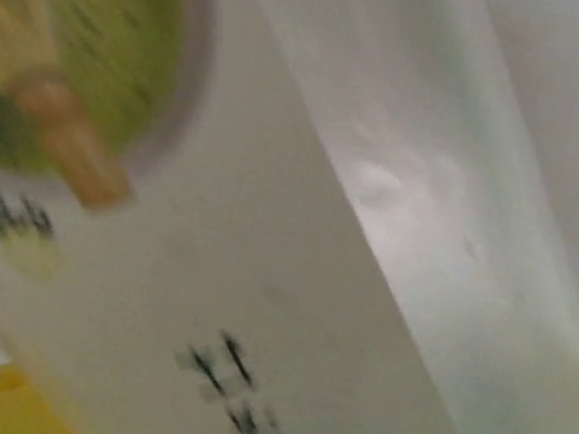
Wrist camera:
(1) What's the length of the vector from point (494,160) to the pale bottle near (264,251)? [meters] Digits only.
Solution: 0.055
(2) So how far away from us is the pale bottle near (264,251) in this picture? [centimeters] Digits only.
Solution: 6.2
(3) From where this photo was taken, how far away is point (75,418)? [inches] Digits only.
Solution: 2.9
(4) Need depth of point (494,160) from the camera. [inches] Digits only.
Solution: 4.0
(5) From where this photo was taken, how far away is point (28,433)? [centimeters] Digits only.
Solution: 8.0
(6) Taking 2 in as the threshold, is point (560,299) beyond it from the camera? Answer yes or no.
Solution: yes
